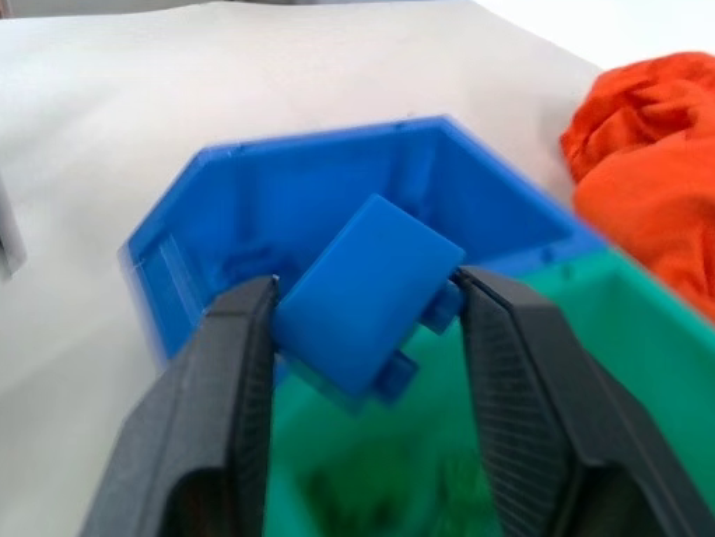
Tell me whether the point at [647, 70] is closer to the camera than the point at [489, 402].
A. Yes B. No
=> B.
The small blue brick at [370, 292] vs the point at [665, 315]: is the first one farther from the camera?
A. No B. Yes
=> A.
Could you estimate how far the point at [535, 266] is from the camera?
A. 24 in B. 14 in C. 9 in D. 39 in
=> C.
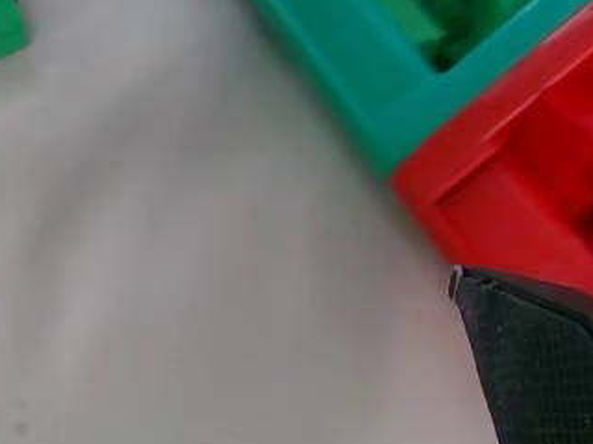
Tell me whether the point at [590, 24] is closer to the camera than the point at [495, 317].
A. No B. Yes
=> A.
The point at [39, 352] vs the point at [262, 243]: is the first one farther from the camera?
A. No B. Yes
=> A.
Could you estimate how far the point at [262, 346] is from the camera?
A. 5 in B. 8 in
=> B.
